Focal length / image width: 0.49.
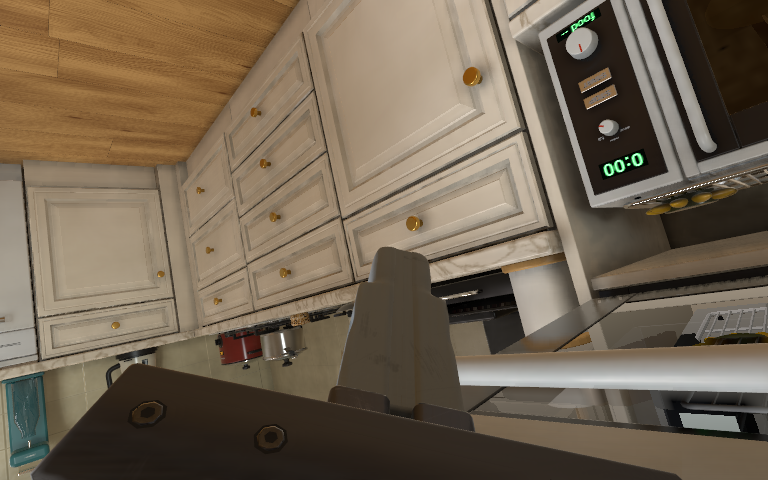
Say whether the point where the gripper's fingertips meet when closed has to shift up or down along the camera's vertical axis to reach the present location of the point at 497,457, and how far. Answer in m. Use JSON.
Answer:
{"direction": "down", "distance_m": 0.019}

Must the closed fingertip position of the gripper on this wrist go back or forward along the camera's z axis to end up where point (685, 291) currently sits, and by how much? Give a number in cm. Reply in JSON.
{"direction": "forward", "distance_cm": 28.4}

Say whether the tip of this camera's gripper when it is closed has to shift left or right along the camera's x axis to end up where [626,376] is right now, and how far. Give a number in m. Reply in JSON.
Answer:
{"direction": "right", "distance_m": 0.080}

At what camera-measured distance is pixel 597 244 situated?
0.623 meters

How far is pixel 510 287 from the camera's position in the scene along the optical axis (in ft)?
2.549

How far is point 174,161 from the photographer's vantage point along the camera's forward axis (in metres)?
1.926

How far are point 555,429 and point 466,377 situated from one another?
0.049 meters

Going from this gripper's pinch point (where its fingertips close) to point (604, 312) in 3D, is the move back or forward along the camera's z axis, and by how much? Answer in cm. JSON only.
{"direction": "forward", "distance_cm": 28.0}

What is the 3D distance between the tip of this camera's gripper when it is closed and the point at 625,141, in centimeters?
49.4

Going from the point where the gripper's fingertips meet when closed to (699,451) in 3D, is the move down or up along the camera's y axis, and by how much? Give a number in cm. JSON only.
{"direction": "down", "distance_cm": 6.1}

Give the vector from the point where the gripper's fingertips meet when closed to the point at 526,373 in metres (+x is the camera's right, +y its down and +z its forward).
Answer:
(0.055, 0.040, 0.009)

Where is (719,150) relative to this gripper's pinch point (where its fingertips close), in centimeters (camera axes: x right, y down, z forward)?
(37.8, -11.8, 28.7)

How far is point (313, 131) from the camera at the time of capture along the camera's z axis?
3.430ft

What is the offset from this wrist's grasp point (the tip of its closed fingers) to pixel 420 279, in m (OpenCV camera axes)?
(0.008, -0.003, -0.025)

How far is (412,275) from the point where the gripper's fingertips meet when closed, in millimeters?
24

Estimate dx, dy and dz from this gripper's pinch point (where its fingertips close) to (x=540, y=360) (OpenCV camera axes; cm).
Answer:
(6.0, 3.4, 0.7)

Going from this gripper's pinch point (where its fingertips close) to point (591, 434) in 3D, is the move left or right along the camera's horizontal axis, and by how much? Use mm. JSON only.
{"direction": "right", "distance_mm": 88}

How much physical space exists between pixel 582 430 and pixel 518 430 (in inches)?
1.17

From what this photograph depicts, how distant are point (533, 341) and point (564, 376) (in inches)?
9.70

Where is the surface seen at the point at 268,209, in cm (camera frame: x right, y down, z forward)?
(-37.7, -9.9, 125.8)
